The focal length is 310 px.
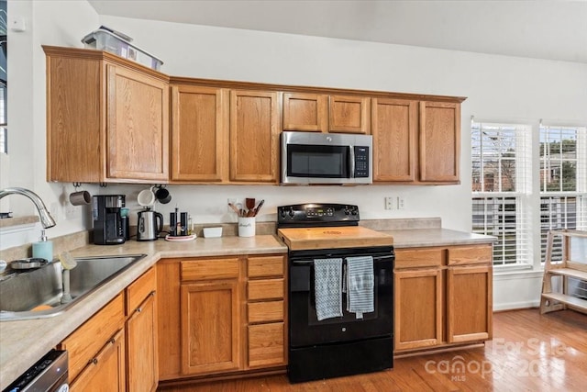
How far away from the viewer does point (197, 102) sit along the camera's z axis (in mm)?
2275

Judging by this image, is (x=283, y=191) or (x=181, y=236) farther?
(x=283, y=191)

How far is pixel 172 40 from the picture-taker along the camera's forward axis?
256 cm

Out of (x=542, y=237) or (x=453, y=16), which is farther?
(x=542, y=237)

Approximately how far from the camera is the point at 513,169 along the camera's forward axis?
3.31 metres

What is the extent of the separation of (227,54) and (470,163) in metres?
2.60

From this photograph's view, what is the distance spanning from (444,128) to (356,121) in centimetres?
83

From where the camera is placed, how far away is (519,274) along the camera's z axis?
328cm

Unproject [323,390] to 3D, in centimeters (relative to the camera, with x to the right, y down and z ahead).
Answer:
(19, 127, 199)

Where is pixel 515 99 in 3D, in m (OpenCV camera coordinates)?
(2.36, -1.03, 3.26)

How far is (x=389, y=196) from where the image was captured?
2.94 meters

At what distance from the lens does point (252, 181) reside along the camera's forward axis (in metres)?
2.37

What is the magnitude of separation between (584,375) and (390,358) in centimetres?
131

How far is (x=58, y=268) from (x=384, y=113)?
97.4 inches

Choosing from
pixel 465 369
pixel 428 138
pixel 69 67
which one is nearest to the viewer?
pixel 69 67

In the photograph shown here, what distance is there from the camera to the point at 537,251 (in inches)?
132

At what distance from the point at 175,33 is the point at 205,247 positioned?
1.83 m

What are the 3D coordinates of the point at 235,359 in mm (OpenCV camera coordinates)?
(-386, 1082, 2021)

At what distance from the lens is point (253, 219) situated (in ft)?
8.27

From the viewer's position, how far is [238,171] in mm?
2342

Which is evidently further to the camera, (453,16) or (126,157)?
(453,16)

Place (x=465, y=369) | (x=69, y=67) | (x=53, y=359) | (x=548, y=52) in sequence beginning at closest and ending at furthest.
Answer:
(x=53, y=359) → (x=69, y=67) → (x=465, y=369) → (x=548, y=52)

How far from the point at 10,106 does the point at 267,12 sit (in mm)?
1820
